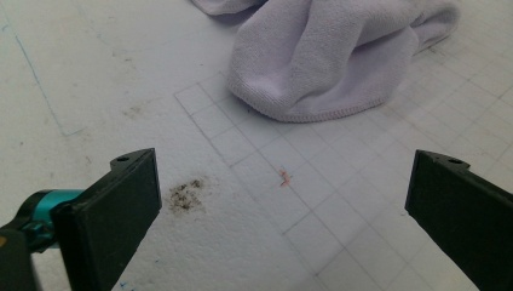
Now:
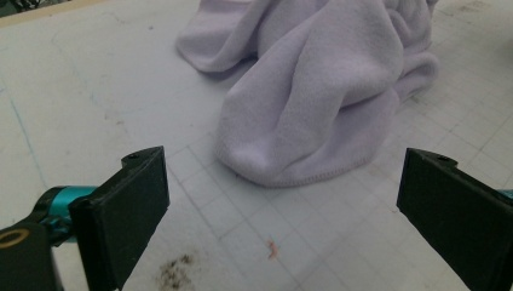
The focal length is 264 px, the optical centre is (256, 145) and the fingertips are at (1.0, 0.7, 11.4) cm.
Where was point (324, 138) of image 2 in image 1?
[341, 73]
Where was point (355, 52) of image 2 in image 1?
out of view
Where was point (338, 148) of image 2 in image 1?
[353, 87]
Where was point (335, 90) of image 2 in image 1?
[355, 16]
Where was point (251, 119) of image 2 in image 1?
[265, 50]
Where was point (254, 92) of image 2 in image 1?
[269, 22]
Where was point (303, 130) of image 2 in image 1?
[319, 58]
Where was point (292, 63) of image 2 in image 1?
out of view
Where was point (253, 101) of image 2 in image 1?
[268, 31]
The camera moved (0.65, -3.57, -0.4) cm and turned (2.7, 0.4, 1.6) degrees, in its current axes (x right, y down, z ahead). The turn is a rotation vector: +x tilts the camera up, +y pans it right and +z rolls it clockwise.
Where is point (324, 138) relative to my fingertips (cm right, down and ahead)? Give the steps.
Same point in image 1: (341, 73)
Lens distortion: small
Without the rotation = (341, 73) rotated by (-2.7, -0.4, -1.6) degrees = (336, 84)
Disparity in y = 84 - 138 = -54 px
Pixels from centre = 84 - 145 = -61 px
Depth = (focal length * move down - pixels from centre * move ahead) / disparity = (264 * (-3.57) - (-61) * (-0.4)) / (-54) = (-942.48 - 24.4) / (-54) = -966.88 / (-54) = 17.9 cm
Right of the camera = (x - centre x) * depth / focal length = (324 - 256) * 17.9 / 264 = 4.6 cm
Down from the camera = (y - centre y) * depth / focal length = (138 - 145) * 17.9 / 264 = -0.5 cm
From the fingertips = (right, down, depth) - fingertips = (4.6, -0.5, 17.9) - (1.0, 0.7, 11.4) = (3.6, -1.2, 6.5) cm
Is that point where the fingertips would close? no
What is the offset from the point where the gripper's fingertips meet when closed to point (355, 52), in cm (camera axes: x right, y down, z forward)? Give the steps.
Same point in image 1: out of view, so can't triangulate
Depth ~ 17.3 cm
Right of the camera = (x - centre x) * depth / focal length = (355 - 256) * 17.3 / 264 = 6.5 cm
Down from the camera = (y - centre y) * depth / focal length = (52 - 145) * 17.3 / 264 = -6.1 cm
From the fingertips = (right, down, depth) - fingertips = (6.5, -6.1, 17.3) - (1.0, 0.7, 11.4) = (5.5, -6.8, 5.9) cm
Is that point where the fingertips would close? no
